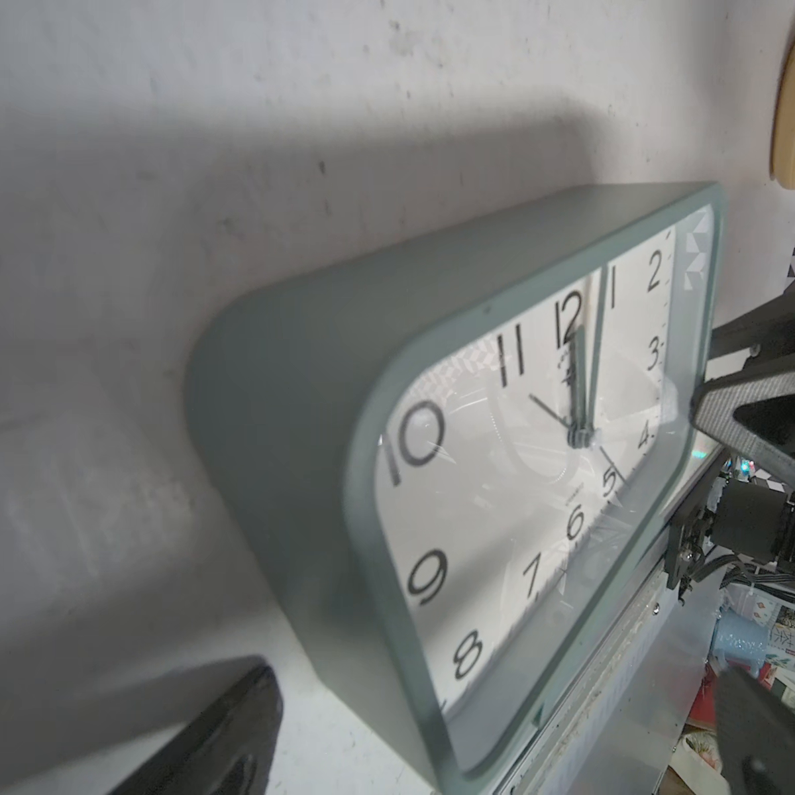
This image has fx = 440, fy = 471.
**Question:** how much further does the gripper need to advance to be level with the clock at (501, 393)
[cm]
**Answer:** 1.8 centimeters

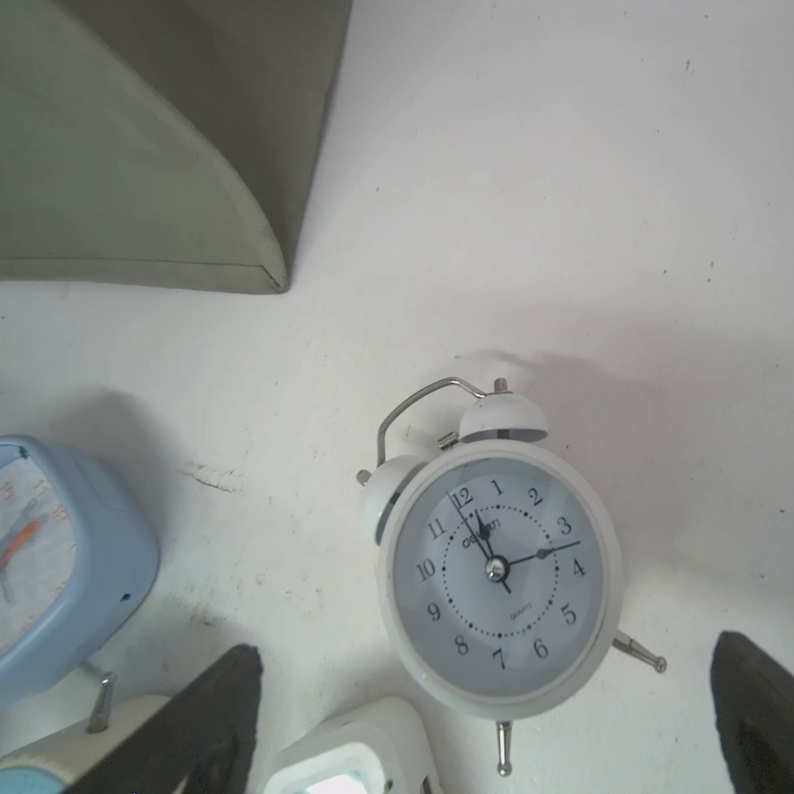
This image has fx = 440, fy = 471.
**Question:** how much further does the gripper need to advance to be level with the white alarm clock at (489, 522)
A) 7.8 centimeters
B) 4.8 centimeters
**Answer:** B) 4.8 centimeters

